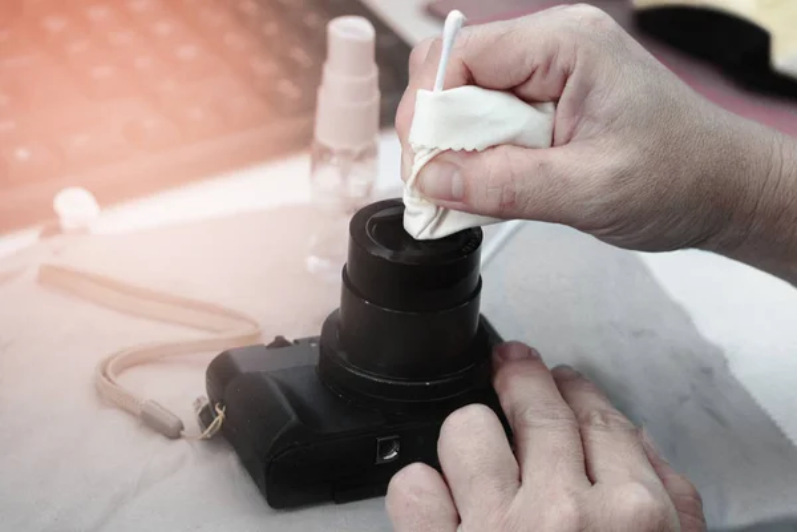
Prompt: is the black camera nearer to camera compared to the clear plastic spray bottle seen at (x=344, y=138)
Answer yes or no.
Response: Yes

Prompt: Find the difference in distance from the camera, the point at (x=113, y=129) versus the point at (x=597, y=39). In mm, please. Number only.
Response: 101

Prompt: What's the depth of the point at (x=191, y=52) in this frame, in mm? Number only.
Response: 679

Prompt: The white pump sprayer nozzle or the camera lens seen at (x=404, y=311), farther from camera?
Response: white pump sprayer nozzle

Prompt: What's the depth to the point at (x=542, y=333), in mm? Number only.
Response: 605

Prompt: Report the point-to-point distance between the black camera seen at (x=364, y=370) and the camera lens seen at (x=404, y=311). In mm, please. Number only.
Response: 25

